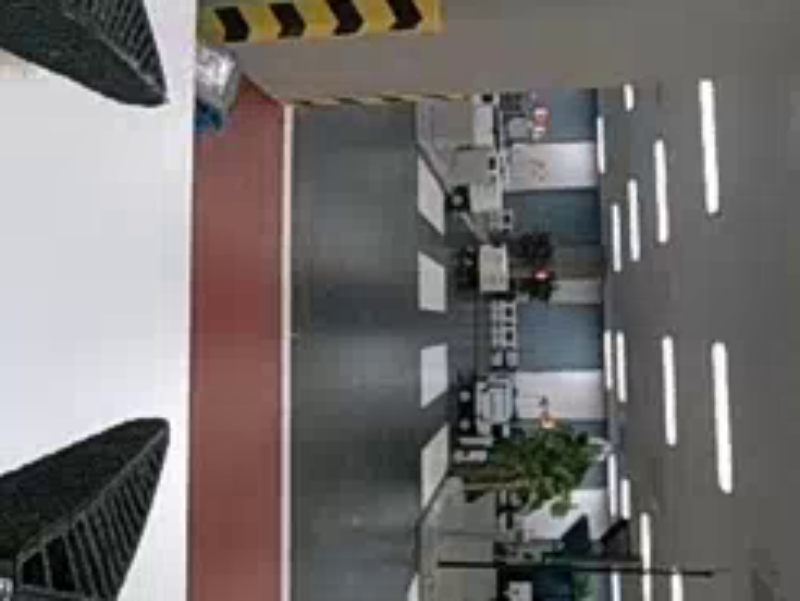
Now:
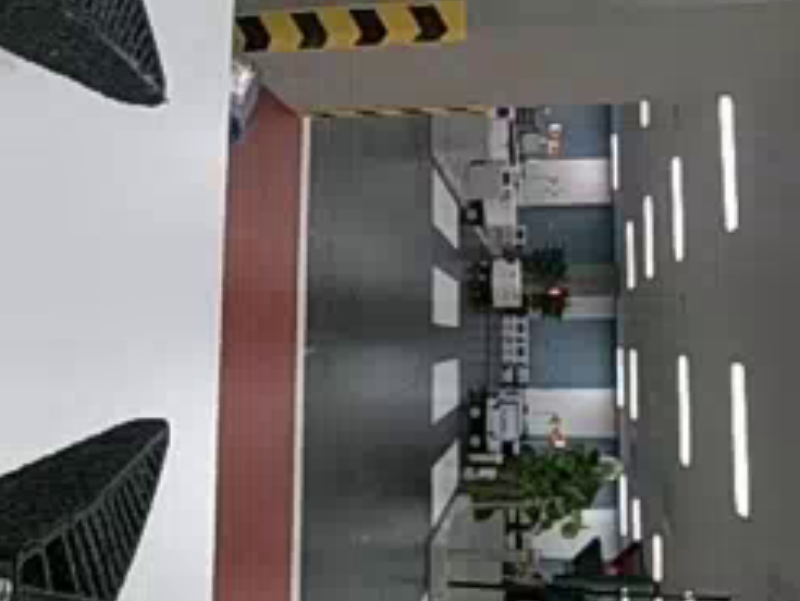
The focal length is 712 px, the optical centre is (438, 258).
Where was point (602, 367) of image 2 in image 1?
[590, 350]
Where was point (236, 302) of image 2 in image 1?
[221, 290]
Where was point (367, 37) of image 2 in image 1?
[344, 27]
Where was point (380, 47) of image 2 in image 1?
[358, 36]
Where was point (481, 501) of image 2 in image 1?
[472, 483]
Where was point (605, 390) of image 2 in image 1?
[594, 372]
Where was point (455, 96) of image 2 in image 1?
[434, 83]
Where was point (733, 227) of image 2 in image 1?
[714, 209]
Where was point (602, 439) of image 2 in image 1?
[591, 421]
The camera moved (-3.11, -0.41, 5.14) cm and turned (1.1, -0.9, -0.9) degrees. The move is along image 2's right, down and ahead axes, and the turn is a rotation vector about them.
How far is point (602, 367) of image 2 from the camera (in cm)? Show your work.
Same point in image 1: (590, 350)
Lens distortion: small
Corrected for the turn = (590, 350) rotated by (-1.1, 0.9, 0.9) degrees = (601, 367)
Parallax in x = 601 - 602 = -1 px, too small to triangulate
Depth ≈ 1511.2 cm
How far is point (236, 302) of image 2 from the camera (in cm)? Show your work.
Same point in image 1: (221, 290)
Lens distortion: small
Corrected for the turn = (221, 290) rotated by (-1.1, 0.9, 0.9) degrees = (232, 300)
Parallax in x = 232 - 236 = -4 px, too small to triangulate
Depth ≈ 249.2 cm
